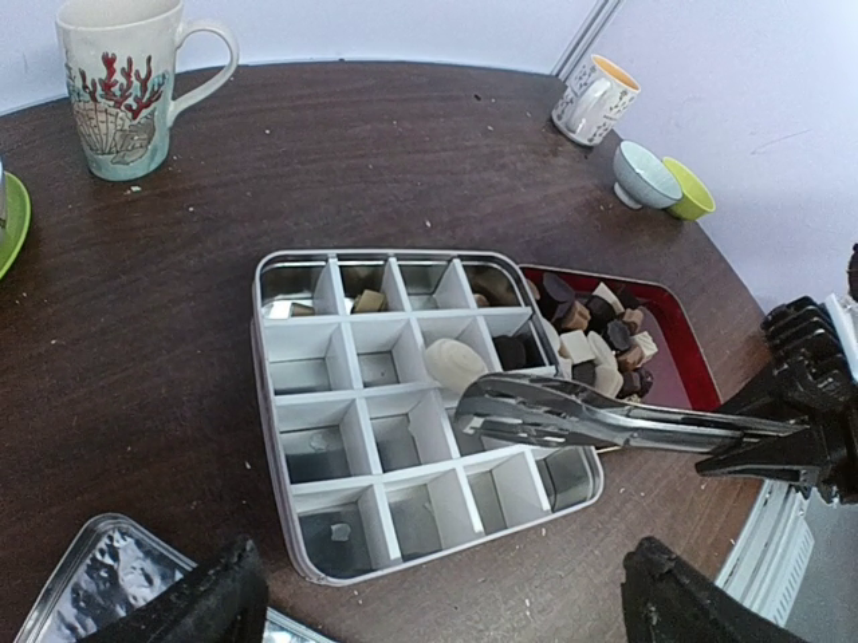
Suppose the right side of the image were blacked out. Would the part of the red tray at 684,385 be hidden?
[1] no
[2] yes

[2] yes

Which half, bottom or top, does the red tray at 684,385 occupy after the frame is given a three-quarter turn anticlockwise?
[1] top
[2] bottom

[2] bottom

